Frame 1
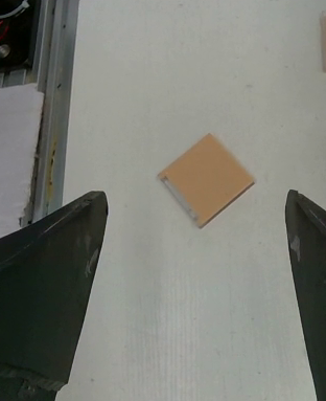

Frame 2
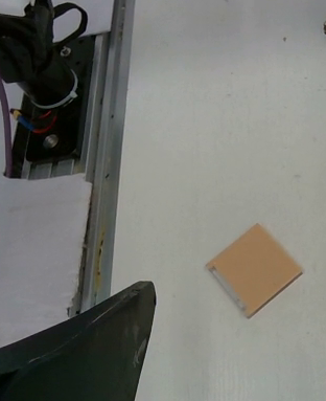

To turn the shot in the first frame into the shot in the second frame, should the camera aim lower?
No.
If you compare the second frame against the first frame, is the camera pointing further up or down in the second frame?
Up.
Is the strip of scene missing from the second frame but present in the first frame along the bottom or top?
Bottom.
